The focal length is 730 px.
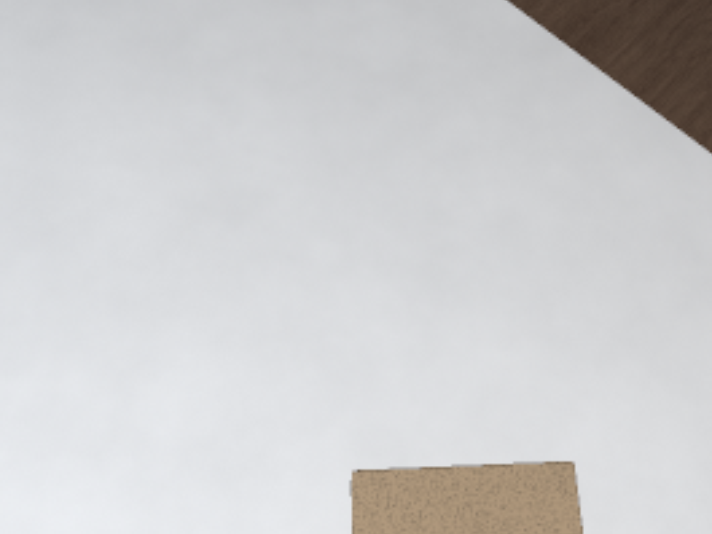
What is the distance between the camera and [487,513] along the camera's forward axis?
0.300 meters

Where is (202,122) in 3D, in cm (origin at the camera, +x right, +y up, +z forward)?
(-8.2, 7.8, 44.1)

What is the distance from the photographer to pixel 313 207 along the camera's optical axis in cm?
41.6

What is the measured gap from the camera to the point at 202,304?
38.8cm

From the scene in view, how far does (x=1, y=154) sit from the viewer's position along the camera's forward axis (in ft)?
1.402

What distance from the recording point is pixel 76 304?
1.271ft

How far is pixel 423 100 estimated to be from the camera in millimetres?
453

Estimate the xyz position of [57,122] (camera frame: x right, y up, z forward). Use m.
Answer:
(-0.155, 0.074, 0.438)

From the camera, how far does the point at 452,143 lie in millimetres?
439

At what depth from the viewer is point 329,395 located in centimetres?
36.6
